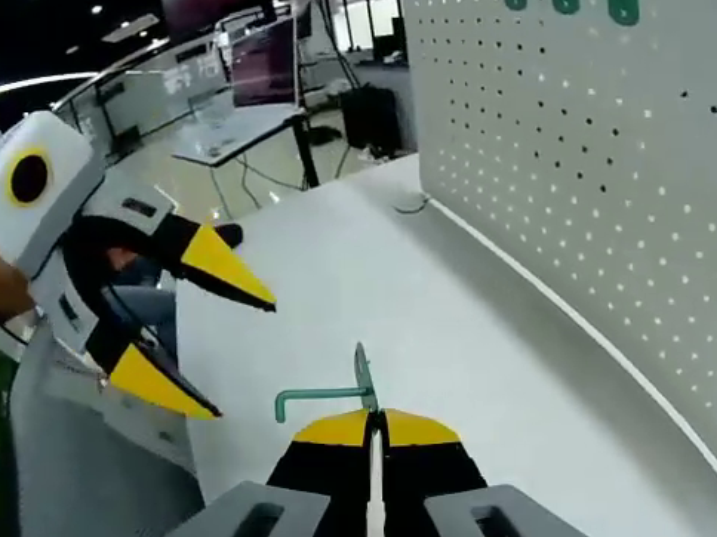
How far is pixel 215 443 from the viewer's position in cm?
25.1

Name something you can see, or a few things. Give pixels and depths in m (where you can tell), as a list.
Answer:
- small green metal hook assembly (331, 392)
- worktop (387, 314): 0.342 m
- white perforated mounting plate (639, 196): 0.164 m

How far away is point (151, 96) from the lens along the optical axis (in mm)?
4480

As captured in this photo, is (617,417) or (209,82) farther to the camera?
(209,82)

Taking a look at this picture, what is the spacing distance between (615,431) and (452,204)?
1.183 feet

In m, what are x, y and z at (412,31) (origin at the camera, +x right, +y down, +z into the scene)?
(0.065, -0.309, 0.317)

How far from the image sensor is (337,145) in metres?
2.934

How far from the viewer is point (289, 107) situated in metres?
0.664

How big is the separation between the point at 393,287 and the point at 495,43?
0.966 ft

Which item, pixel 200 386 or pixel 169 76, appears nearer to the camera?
pixel 200 386

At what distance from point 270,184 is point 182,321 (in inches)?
95.48

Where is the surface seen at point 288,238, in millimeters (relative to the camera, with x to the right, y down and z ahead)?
(-110, -46, 481)

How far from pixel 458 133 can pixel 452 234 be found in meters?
0.141

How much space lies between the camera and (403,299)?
0.353 m

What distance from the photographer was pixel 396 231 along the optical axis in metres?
0.448

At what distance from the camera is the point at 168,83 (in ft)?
14.985

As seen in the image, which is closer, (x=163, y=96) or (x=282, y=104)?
(x=282, y=104)

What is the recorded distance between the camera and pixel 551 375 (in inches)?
9.64
